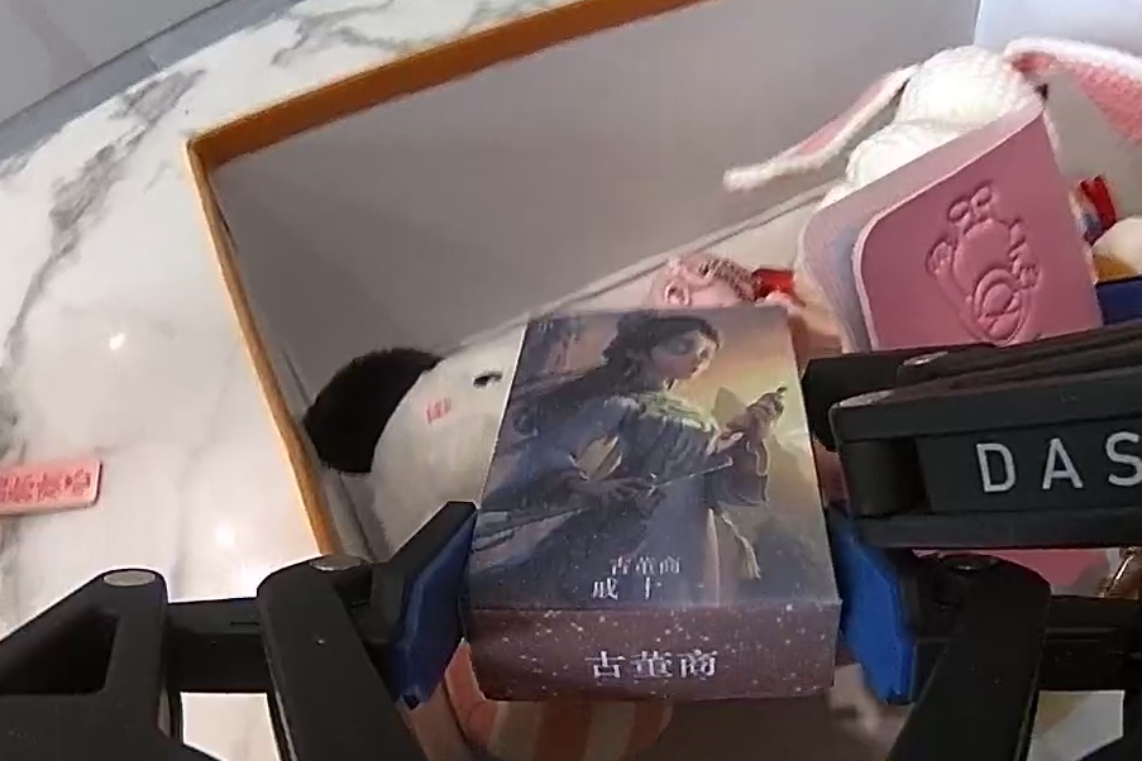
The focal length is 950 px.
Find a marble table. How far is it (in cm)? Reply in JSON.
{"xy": [23, 238], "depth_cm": 38.0}
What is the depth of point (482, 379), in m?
0.220
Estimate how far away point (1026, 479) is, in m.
0.108
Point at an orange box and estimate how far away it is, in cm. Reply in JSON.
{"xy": [529, 23], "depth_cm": 25.1}
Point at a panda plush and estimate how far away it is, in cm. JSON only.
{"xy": [402, 402], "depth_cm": 22.1}
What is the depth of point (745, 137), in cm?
32.4
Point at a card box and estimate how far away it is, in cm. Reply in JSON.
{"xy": [655, 465], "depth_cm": 14.3}
